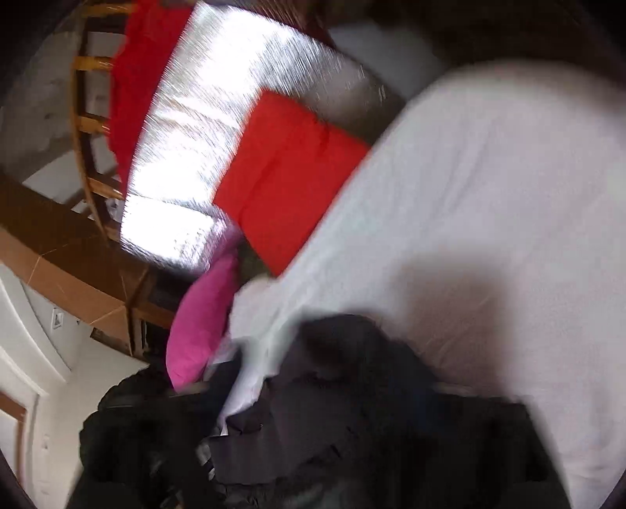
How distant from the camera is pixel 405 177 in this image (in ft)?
0.945

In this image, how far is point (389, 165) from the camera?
1.092 feet

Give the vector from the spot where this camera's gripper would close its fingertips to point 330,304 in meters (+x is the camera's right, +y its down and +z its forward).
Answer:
(0.019, 0.004, 0.205)

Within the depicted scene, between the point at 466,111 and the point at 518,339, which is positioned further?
the point at 466,111

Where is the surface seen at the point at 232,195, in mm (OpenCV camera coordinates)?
(-240, -227, 633)

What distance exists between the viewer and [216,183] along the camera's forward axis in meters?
0.658

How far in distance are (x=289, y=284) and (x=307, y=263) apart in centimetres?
6.2

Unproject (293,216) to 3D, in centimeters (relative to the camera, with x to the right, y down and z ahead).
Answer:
(-5.0, -12.8, 51.2)

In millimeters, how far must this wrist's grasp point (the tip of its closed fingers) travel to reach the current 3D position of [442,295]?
123

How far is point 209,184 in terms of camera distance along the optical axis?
659 mm

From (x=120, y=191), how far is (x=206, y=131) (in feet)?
1.491

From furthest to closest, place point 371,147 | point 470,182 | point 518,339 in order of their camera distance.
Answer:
point 371,147
point 470,182
point 518,339

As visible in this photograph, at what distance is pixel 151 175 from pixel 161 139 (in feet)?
0.433

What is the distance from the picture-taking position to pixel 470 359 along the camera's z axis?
0.144 m

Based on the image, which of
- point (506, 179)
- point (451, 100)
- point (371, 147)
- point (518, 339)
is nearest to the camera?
point (518, 339)

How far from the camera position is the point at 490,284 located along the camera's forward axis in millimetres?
150

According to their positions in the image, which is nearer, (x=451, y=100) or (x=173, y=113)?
(x=451, y=100)

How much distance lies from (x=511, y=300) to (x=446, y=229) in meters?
0.099

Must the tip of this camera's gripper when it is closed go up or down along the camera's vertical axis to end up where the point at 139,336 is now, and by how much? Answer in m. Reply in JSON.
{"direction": "down", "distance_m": 0.235}

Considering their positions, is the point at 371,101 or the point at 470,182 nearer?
the point at 470,182

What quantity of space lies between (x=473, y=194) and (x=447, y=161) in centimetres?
6.6

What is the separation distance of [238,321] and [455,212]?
485 mm

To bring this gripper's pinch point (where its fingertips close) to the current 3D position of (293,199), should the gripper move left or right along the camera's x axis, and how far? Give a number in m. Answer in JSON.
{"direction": "left", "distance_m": 0.051}

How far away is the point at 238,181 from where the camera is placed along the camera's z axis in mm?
600

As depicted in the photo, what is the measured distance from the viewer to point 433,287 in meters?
0.198

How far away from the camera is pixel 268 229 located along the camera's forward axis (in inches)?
22.37

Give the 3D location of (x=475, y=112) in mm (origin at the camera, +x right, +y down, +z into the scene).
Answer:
(197, -202, 198)
